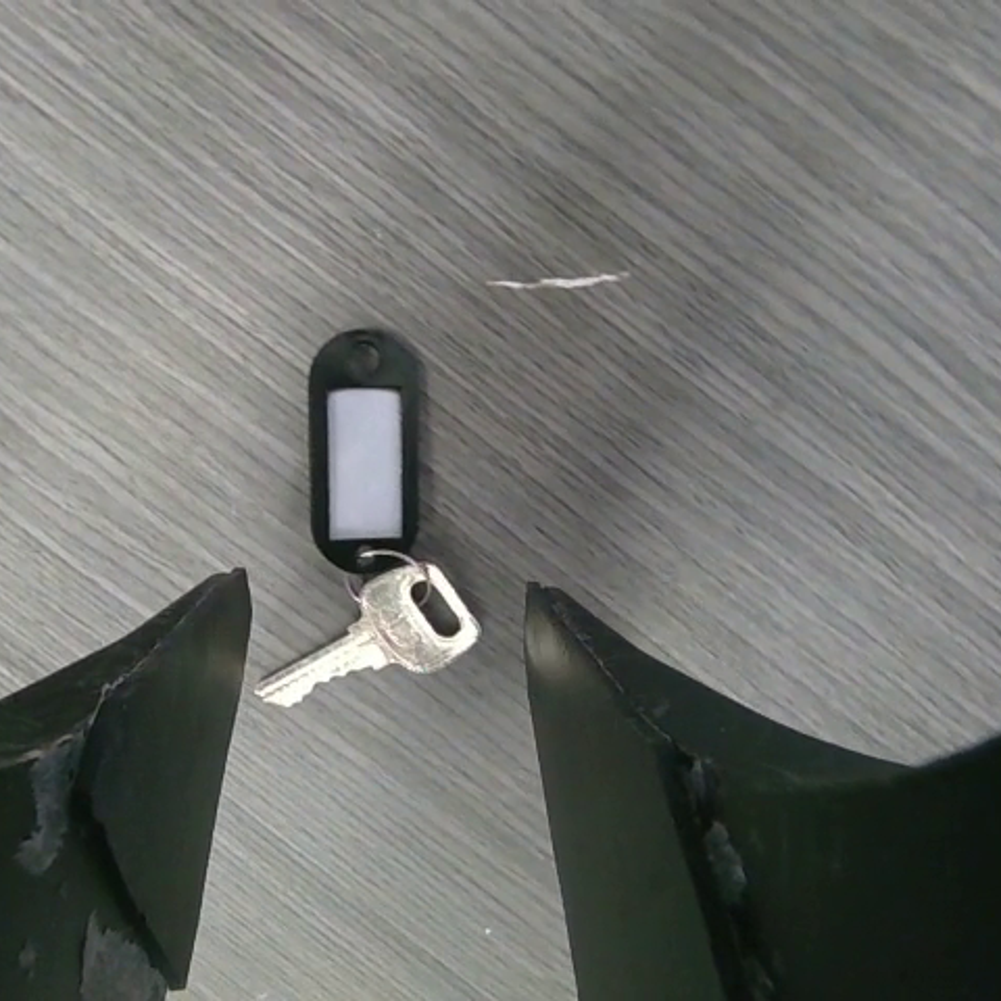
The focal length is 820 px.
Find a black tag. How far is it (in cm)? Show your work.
Location: (363, 374)
Edge pixels: (364, 330), (364, 572)
Size in pixels = 572 − 330 = 242 px
True size ≈ 4.8 cm
Depth = focal length × true size / size in pixels = 820 × 4.8 / 242 = 16.3 cm
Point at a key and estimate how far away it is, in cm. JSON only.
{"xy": [391, 630], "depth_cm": 17.3}
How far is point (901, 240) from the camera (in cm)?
14.3
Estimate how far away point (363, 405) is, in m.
0.157
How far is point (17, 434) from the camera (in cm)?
18.0
